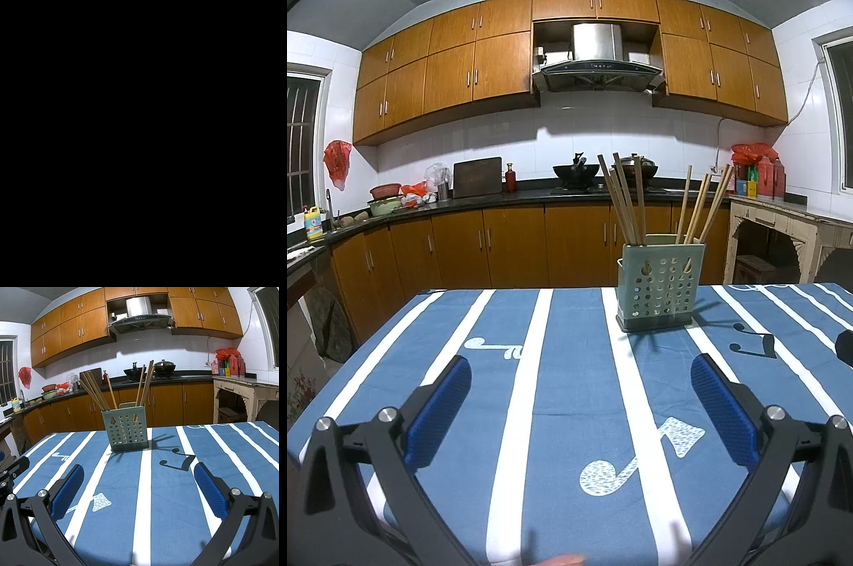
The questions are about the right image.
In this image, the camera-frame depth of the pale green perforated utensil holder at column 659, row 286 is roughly 38.9 cm.
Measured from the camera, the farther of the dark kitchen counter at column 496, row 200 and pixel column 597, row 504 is the dark kitchen counter at column 496, row 200.
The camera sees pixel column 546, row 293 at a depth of 56.0 cm.
